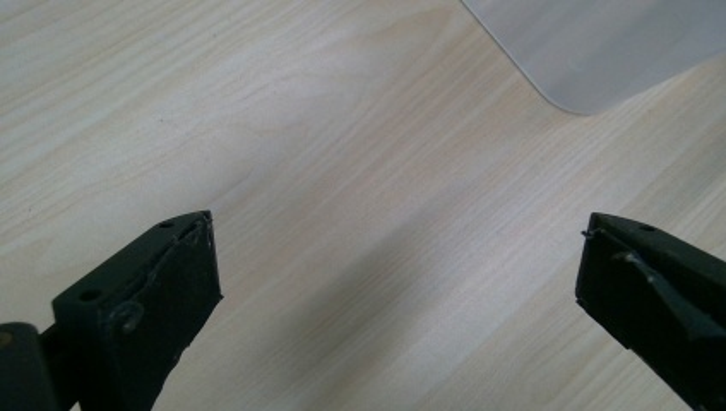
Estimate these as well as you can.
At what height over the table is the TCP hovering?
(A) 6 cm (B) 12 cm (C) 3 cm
(A) 6 cm
